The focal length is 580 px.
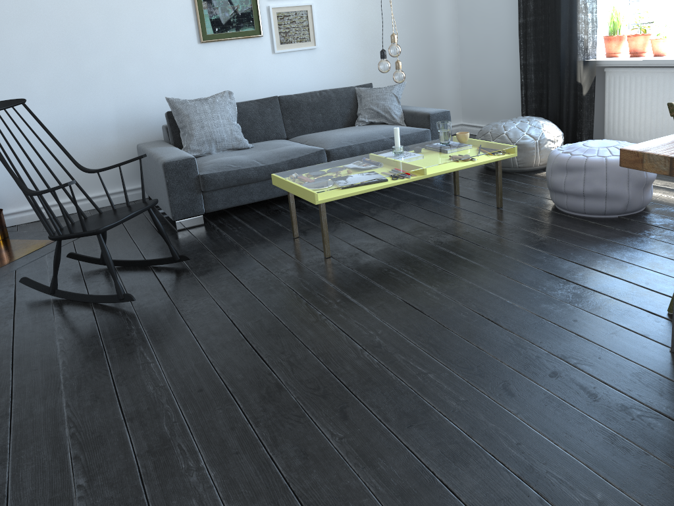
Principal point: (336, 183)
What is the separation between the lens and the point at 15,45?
426cm

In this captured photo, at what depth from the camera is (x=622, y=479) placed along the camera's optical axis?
4.88 feet

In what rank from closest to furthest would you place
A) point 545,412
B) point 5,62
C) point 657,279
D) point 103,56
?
point 545,412 → point 657,279 → point 5,62 → point 103,56

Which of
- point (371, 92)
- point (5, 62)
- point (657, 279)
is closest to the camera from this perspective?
point (657, 279)

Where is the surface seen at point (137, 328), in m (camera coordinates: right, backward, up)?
(-0.89, -2.57, -0.64)

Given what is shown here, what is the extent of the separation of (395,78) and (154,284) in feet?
5.80

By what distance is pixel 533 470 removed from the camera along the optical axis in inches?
60.9

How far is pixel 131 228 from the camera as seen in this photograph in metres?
4.08

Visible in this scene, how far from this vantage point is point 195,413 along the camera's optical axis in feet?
6.33

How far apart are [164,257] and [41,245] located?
1182mm

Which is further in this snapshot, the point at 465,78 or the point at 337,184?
the point at 337,184

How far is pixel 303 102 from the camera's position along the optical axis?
16.4ft

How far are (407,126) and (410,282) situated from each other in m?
2.29

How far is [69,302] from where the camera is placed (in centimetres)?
292

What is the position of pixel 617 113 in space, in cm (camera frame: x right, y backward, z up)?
(225, -466, 56)

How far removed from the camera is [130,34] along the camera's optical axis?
15.1 ft

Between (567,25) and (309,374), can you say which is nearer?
(309,374)

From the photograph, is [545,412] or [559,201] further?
[559,201]

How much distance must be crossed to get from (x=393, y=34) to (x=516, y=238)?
1.33 m

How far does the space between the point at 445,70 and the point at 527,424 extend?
190 inches

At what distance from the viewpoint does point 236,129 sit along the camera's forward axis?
175 inches

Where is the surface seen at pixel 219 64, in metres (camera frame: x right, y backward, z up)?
(-1.01, -4.98, 1.02)

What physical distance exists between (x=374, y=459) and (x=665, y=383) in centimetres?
97
